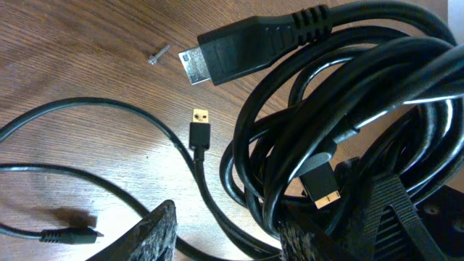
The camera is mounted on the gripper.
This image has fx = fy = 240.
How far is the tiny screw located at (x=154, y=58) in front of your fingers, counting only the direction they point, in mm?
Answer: 132 mm
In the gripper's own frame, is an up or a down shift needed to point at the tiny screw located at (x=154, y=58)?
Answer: Up
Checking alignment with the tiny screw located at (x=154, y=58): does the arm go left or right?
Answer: Left
